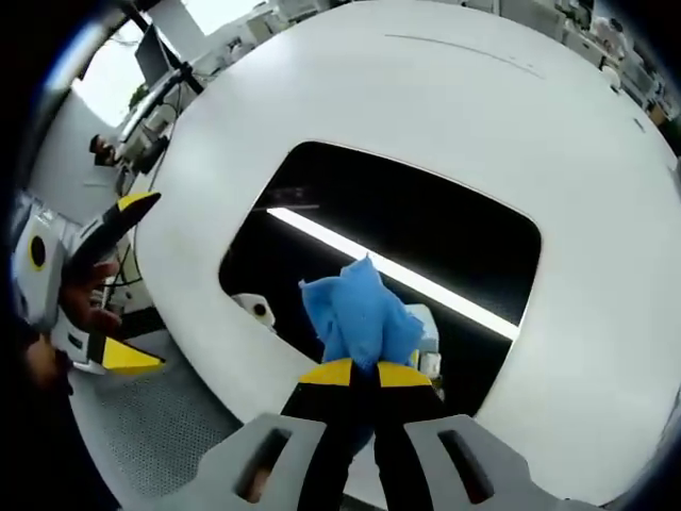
Between point (465, 116) and point (497, 363), the one that comes first in depth is point (497, 363).
As far as I can tell, the cloth at (362, 318) is 11.5 cm from the camera.
In this image, the depth of point (245, 433) is roughly 4.7 cm.
In this image, the depth of point (431, 313) is roughly 13.2 cm.
The z-distance from the camera to point (250, 138) is 22.9 cm.
Point (398, 148) appears at a camera distance of 17.6 cm.
